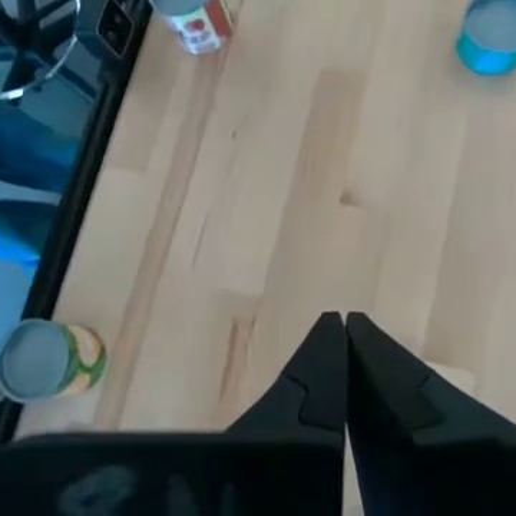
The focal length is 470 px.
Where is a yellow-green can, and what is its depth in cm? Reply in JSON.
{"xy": [48, 359], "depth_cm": 36.2}
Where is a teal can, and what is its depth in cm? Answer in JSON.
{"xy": [500, 32], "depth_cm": 39.7}
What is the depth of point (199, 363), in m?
0.402
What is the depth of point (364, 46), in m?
0.440
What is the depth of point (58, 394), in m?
0.366
